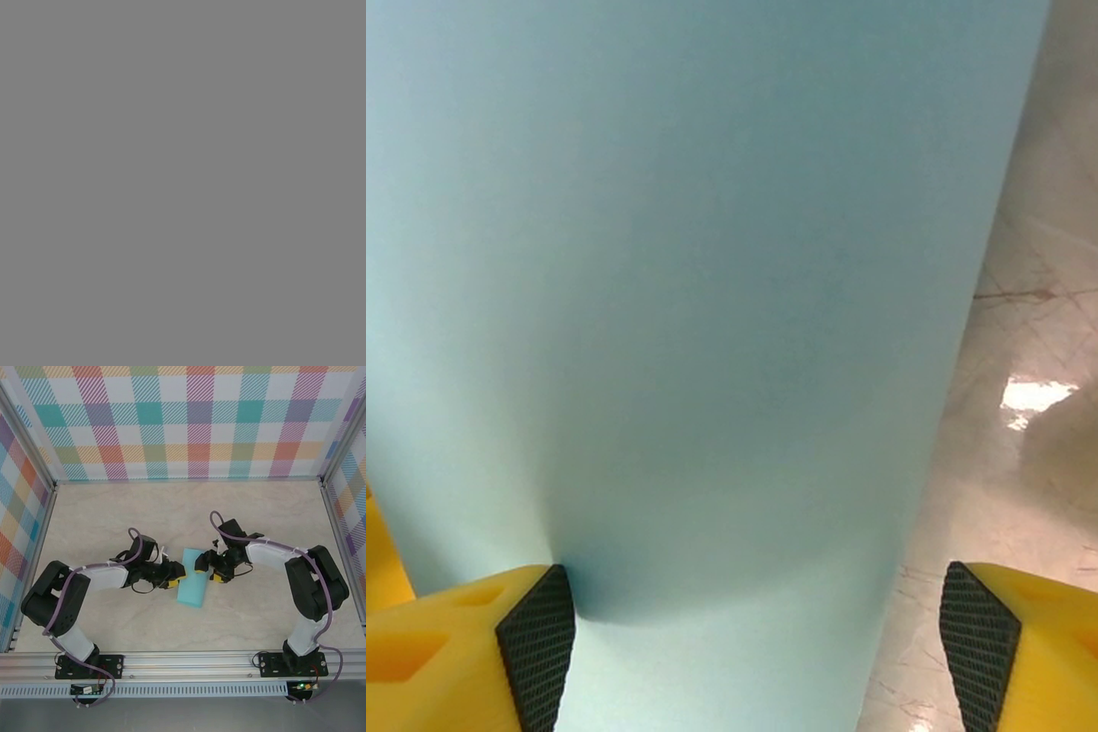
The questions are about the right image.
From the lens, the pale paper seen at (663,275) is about 8.3 cm away.
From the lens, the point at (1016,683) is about 6.7 cm away.
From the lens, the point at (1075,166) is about 7.4 cm away.
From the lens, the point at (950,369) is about 9.6 cm away.
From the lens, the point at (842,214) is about 8.0 cm away.
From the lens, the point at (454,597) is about 7.9 cm away.
